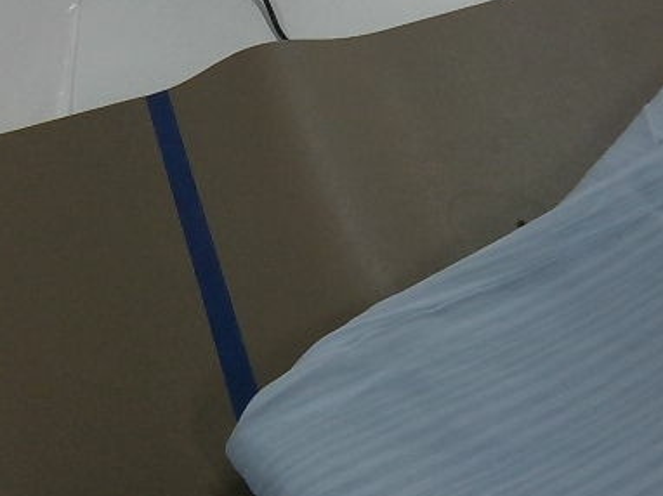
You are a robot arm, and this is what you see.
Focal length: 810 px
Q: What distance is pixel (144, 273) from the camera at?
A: 30.9 cm.
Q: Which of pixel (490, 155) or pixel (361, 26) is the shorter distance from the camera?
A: Pixel (490, 155).
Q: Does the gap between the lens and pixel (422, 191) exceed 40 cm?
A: No.
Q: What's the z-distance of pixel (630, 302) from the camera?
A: 29.8 cm.
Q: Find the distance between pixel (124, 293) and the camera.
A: 30.5 cm.
